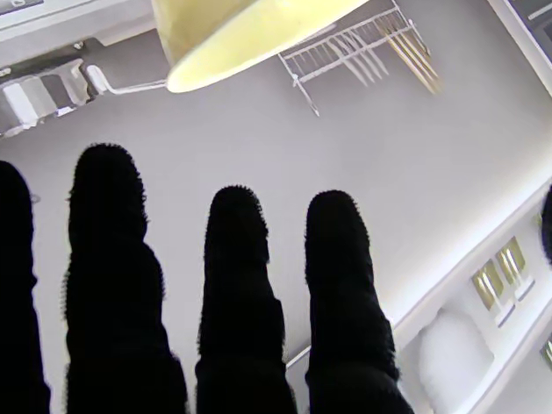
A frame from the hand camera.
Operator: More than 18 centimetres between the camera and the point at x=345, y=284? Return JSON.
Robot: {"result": false}
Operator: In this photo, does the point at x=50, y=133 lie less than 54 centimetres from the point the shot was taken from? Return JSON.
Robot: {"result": true}
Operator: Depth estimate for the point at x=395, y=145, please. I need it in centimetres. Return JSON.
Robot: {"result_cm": 55.6}
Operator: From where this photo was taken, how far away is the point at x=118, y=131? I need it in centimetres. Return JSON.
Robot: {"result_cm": 41.1}
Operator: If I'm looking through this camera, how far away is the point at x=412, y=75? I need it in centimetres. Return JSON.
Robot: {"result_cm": 59.0}
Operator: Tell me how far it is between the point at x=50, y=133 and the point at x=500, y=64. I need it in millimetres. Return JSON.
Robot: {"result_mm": 596}
